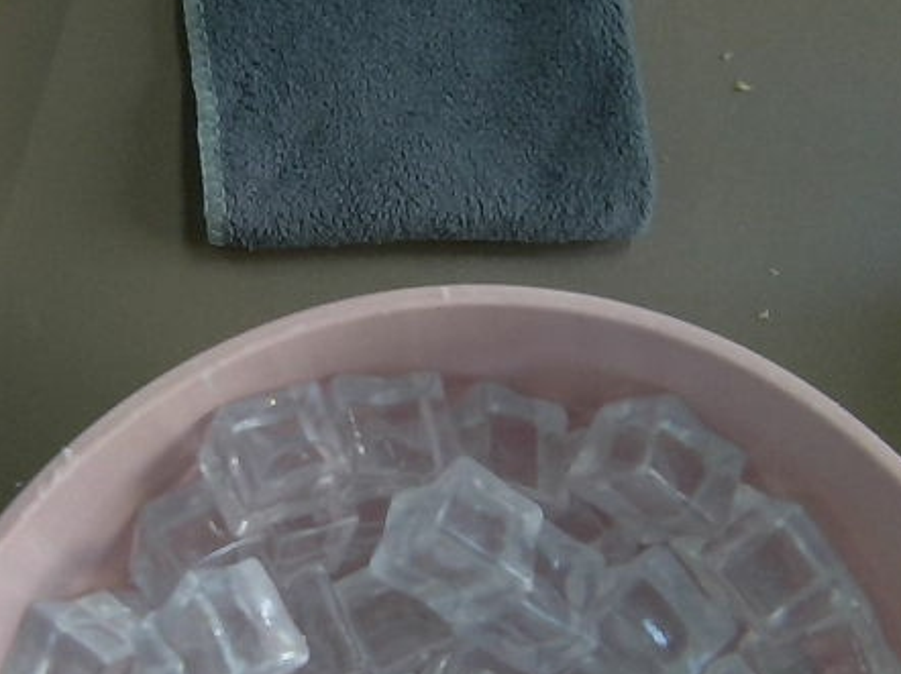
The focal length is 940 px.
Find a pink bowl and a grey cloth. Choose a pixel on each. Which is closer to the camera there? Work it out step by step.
Pink bowl: at (575, 349), depth ≈ 17.2 cm
Grey cloth: at (412, 33), depth ≈ 26.1 cm
Compare the depths: 17.2 < 26.1
Closer to the camera: pink bowl
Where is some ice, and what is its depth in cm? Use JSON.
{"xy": [221, 638], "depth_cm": 18.4}
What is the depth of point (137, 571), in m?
0.187
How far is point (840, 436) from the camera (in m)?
0.161
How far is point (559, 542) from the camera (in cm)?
19.1
